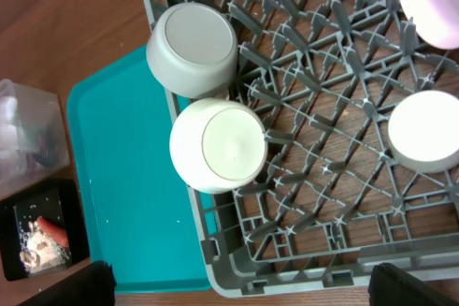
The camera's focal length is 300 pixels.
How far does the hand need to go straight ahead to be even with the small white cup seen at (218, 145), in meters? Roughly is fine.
0.24 m.
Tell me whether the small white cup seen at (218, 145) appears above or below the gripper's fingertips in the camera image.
Above.
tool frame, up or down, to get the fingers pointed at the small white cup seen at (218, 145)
Down.
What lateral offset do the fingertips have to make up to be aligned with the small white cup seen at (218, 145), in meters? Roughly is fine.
Left: 0.03 m.
